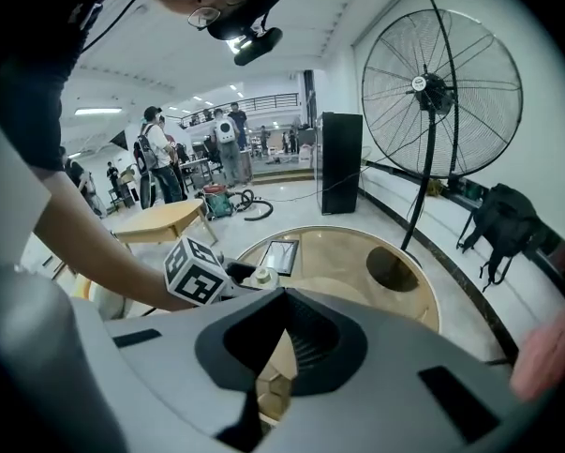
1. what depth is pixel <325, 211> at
The camera is 159 cm from pixel <325, 211>.
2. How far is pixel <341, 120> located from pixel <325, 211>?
They're about 97 cm apart.
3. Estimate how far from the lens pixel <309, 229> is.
59 cm, roughly.
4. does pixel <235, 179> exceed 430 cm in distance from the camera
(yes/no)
no
